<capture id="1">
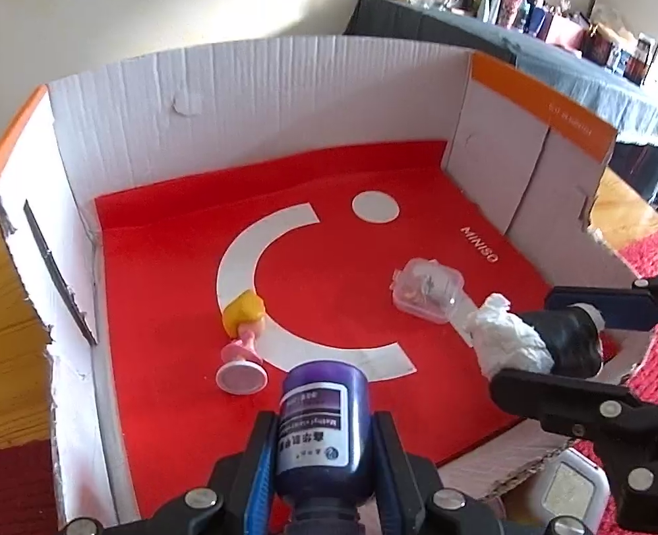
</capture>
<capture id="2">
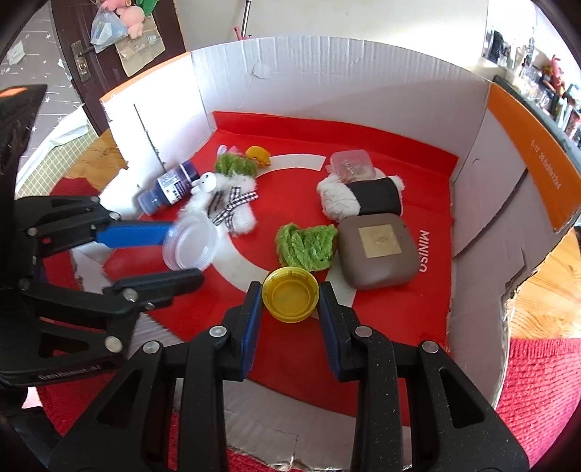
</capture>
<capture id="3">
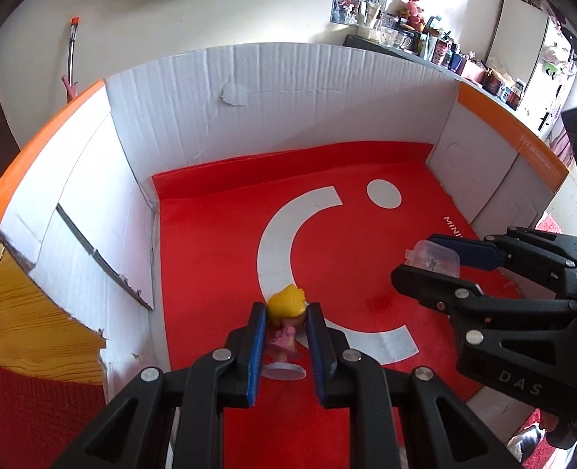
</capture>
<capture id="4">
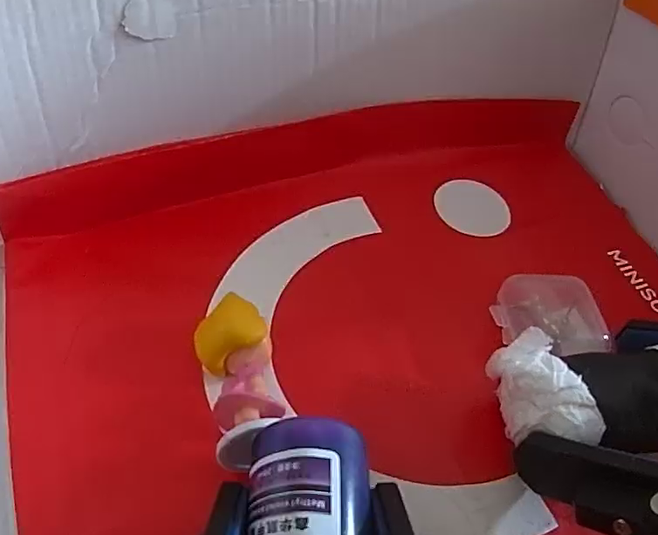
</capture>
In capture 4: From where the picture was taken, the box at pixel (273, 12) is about 17 centimetres away.
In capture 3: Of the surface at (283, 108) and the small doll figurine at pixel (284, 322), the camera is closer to the small doll figurine at pixel (284, 322).
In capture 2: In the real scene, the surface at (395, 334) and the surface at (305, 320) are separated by 5 centimetres, point to point.
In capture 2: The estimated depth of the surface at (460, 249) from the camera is 12 centimetres.
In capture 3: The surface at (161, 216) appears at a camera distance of 16 centimetres.
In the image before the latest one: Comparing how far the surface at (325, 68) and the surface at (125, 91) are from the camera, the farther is the surface at (325, 68).
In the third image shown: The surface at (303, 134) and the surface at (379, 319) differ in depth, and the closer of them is the surface at (379, 319).
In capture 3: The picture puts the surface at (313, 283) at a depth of 14 centimetres.
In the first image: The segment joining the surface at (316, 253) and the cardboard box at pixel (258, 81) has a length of 11 centimetres.
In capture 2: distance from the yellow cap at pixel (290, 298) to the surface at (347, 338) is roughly 5 centimetres
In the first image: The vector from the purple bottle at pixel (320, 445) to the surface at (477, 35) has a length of 95 centimetres.
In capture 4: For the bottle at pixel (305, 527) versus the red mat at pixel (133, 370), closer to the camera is the bottle.
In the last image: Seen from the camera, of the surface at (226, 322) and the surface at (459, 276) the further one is the surface at (459, 276).
